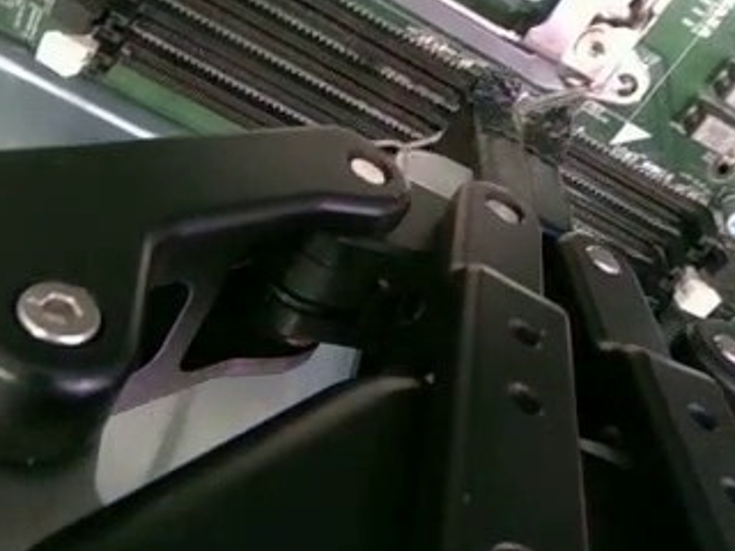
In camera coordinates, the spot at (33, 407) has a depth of 3in.
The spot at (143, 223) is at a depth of 3in.
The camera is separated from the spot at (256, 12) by 7in.
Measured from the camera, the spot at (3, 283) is 3in away.
